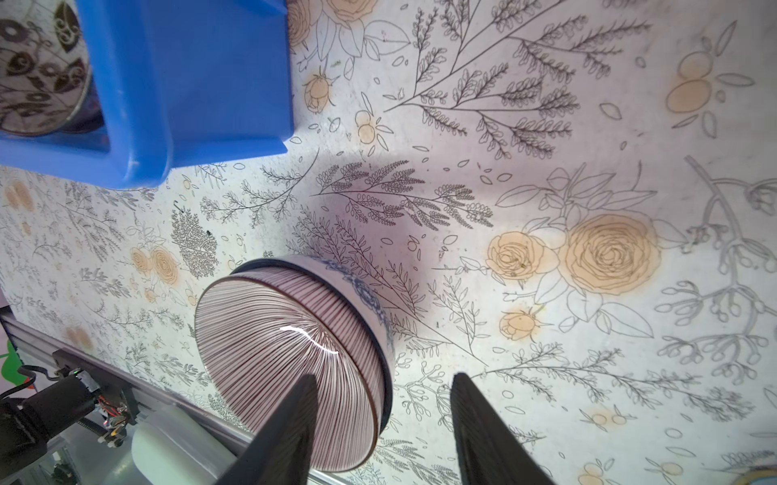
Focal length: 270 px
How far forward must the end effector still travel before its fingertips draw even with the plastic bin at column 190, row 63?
Roughly 0.061 meters ahead of the tips.

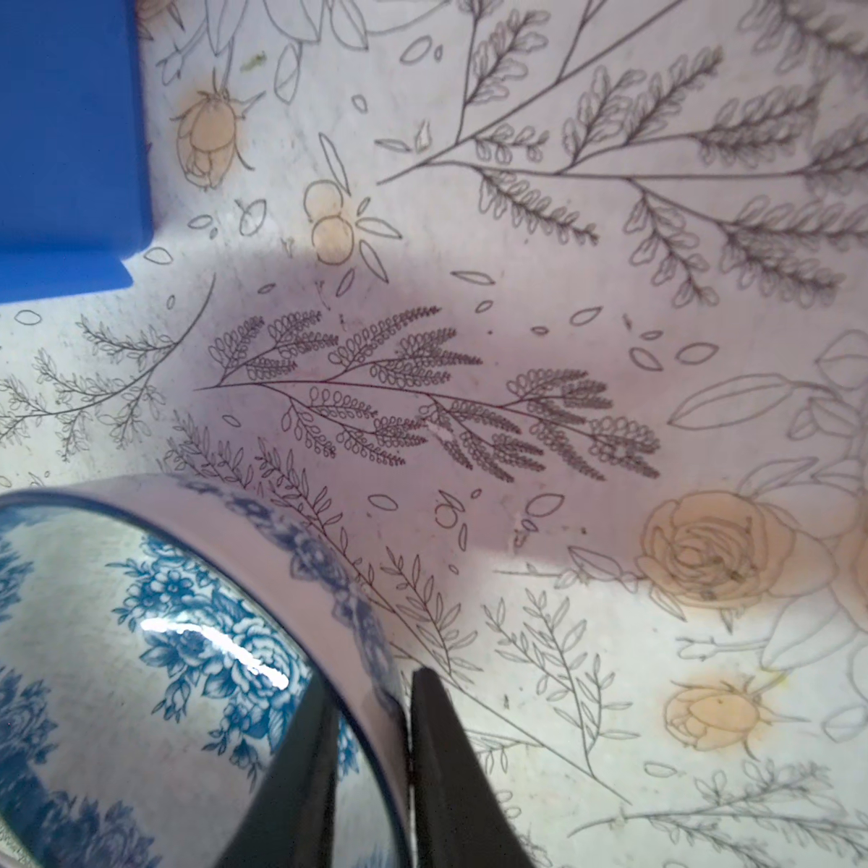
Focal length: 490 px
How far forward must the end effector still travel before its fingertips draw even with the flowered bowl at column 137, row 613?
Roughly 0.042 meters ahead of the tips.

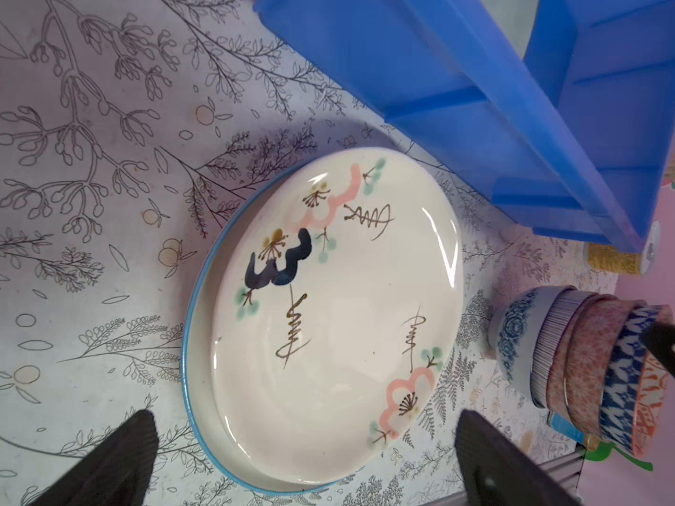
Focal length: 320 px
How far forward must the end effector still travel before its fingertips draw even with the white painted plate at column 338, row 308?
Roughly 0.106 meters ahead of the tips.

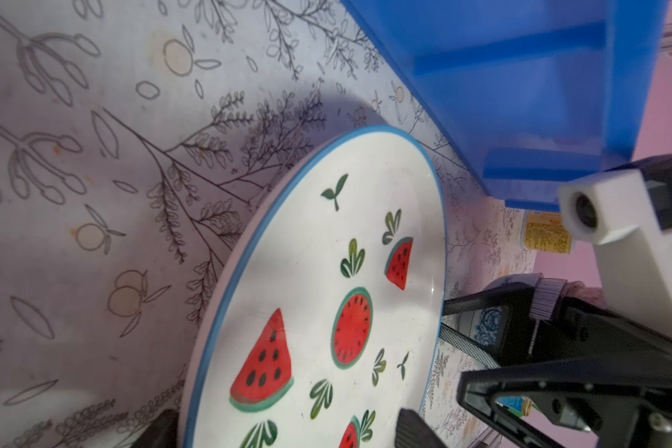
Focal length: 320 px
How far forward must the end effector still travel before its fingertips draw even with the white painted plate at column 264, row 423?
Roughly 0.022 meters ahead of the tips.

